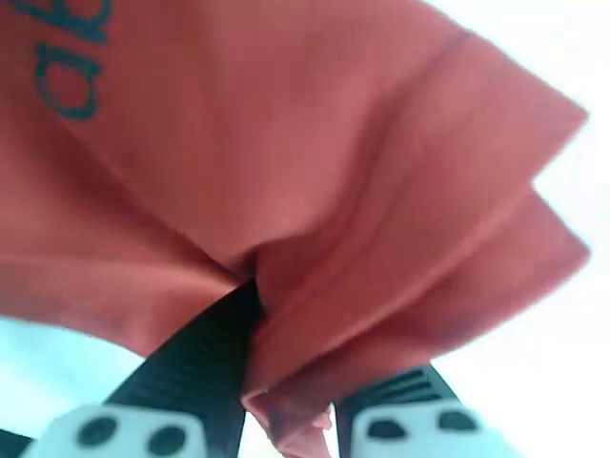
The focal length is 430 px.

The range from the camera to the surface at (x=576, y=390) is 0.183 m.
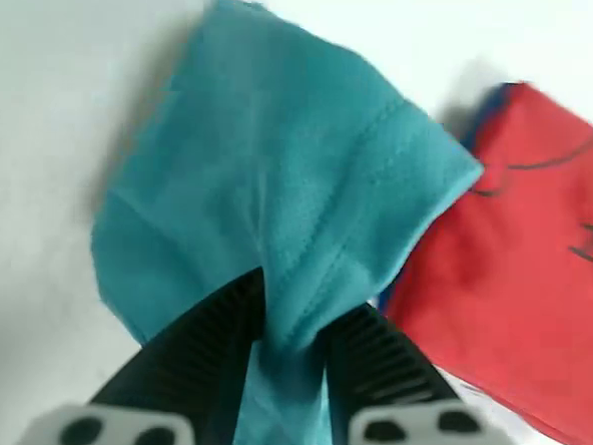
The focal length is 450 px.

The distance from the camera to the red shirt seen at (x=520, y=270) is 0.221 m.
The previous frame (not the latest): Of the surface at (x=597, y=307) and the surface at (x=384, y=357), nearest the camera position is the surface at (x=384, y=357).
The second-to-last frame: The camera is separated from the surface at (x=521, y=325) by 0.159 m.
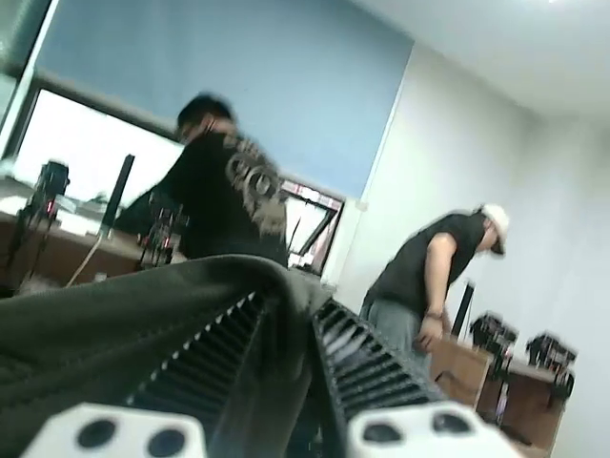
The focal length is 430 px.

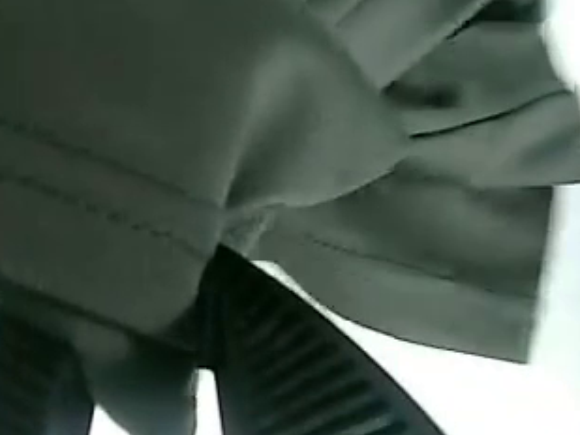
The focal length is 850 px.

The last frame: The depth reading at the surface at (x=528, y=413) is 0.258 m.
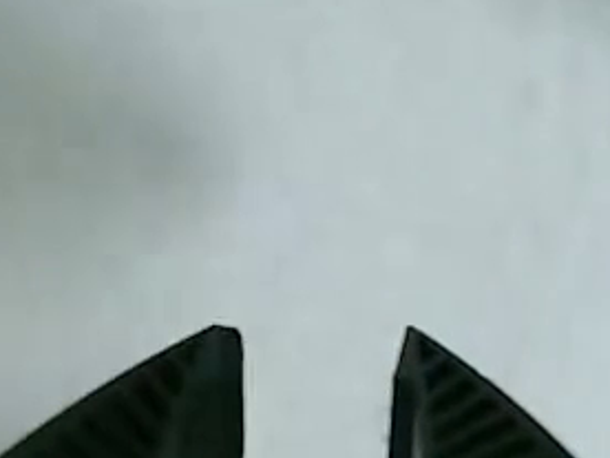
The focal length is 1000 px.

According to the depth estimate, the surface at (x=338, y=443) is 0.175 m from the camera.
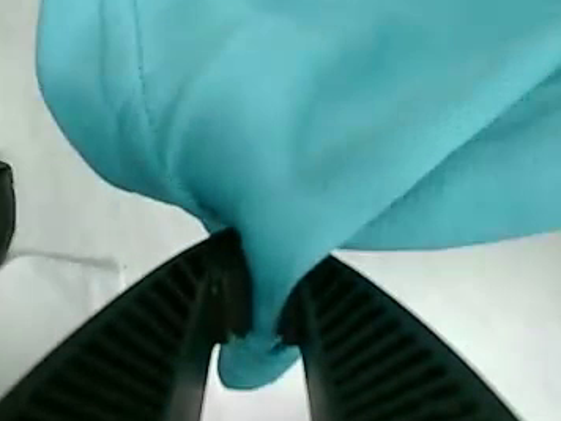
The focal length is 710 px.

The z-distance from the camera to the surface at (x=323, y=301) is 0.113 m.
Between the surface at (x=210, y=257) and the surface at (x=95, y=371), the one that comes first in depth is the surface at (x=95, y=371).
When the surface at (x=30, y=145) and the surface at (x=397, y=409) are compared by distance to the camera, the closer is the surface at (x=397, y=409).
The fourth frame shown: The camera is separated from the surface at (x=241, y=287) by 0.123 m.
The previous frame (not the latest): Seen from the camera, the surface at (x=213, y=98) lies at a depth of 0.163 m.
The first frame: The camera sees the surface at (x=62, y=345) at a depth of 0.209 m.
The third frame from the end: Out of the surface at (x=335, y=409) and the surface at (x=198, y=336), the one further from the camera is the surface at (x=198, y=336).
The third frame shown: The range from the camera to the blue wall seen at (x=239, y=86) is 2.510 m.
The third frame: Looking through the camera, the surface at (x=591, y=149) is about 2.892 m away.
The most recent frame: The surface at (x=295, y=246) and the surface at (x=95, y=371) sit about 0.045 m from each other.
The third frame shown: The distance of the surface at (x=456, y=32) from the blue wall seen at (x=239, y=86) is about 1.435 m.
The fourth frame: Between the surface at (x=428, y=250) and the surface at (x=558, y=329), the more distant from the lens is the surface at (x=558, y=329).
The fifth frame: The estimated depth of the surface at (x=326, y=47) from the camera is 0.167 m.
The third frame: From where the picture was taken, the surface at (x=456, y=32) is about 2.777 m away.
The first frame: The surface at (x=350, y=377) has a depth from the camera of 0.090 m.
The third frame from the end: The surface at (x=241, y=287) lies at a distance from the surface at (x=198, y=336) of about 0.009 m.
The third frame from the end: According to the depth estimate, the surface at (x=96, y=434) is 0.210 m from the camera.
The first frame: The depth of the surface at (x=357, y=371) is 0.090 m.
